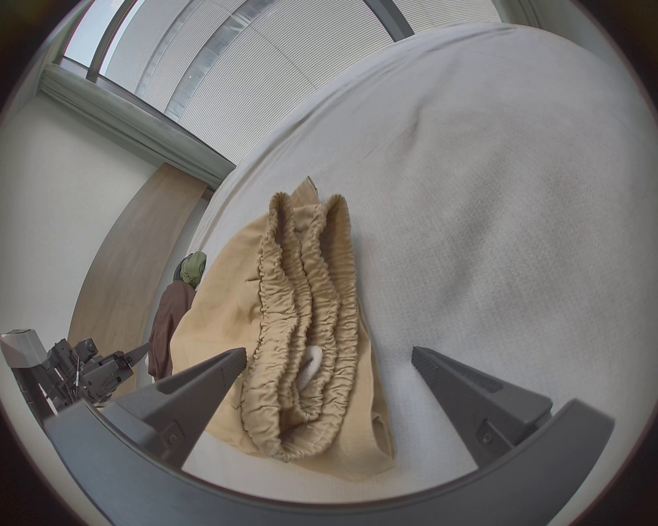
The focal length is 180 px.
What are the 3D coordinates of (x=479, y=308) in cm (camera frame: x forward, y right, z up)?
(6.3, 6.7, -2.0)

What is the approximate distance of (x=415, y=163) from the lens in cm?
11.6

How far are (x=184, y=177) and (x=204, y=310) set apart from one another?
55.86 inches

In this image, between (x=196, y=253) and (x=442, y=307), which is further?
(x=196, y=253)

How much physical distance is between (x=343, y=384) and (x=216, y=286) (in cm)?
15.0

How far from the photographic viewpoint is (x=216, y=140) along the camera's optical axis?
3.124 ft

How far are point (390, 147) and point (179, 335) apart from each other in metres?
0.287

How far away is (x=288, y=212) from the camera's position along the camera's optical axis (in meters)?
0.122

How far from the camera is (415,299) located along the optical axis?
0.084 metres

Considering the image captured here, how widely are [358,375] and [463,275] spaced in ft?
0.242

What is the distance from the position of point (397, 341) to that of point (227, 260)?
17.0 centimetres

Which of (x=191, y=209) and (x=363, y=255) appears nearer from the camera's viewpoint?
(x=363, y=255)

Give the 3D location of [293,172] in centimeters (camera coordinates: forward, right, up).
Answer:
(26.2, -5.5, 14.4)

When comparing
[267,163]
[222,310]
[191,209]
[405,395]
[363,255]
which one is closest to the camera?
[405,395]

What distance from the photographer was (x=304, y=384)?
8.5 centimetres

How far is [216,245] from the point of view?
1.375 feet

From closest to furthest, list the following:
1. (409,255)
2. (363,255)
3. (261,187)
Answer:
1. (409,255)
2. (363,255)
3. (261,187)

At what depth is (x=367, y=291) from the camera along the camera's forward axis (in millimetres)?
104

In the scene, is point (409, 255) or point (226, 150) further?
point (226, 150)

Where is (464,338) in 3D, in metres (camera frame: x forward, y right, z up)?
(0.062, 0.059, -0.033)

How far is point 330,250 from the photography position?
0.383 ft

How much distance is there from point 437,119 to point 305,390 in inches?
9.03

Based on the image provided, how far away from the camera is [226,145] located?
0.997 m
